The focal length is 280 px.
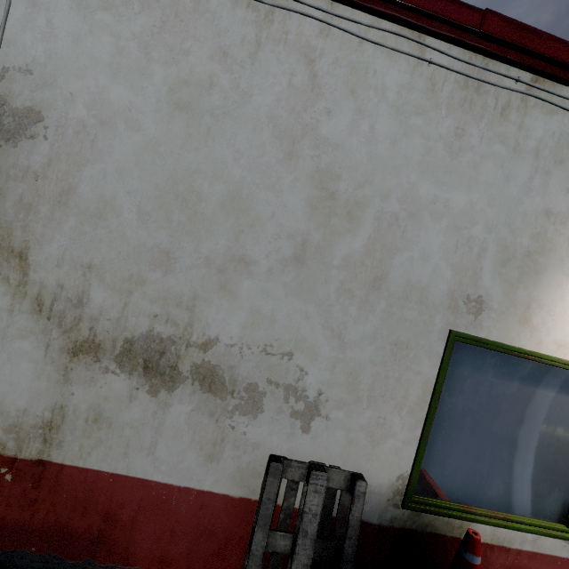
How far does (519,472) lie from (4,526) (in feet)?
14.1

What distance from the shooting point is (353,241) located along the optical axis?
232cm

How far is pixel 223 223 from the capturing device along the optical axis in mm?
2227

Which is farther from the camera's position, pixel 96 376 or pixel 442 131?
pixel 442 131

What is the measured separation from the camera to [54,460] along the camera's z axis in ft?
7.18

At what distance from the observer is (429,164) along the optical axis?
235 cm

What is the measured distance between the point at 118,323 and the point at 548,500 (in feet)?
13.5

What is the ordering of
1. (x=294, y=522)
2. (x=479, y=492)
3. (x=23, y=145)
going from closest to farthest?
1. (x=23, y=145)
2. (x=294, y=522)
3. (x=479, y=492)

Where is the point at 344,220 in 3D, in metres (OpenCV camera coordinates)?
(0.49, -0.52, 2.31)

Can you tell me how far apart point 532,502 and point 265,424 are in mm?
2611

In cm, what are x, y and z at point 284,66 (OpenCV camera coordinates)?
(0, -170, 222)

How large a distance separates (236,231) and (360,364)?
1.49 meters

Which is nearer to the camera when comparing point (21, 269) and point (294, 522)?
point (21, 269)

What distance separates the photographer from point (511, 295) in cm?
246

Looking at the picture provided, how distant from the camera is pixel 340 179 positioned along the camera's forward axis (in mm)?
2293

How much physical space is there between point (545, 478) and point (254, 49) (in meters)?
4.48

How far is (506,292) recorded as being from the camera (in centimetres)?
246

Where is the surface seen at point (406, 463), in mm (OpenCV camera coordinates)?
(1048, 1536, 2439)

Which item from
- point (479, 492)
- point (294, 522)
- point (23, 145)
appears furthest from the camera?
point (479, 492)

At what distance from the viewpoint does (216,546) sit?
2.32 m

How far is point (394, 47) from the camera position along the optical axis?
2.27 metres

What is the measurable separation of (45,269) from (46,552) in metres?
2.20

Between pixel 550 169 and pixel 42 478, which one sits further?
pixel 550 169
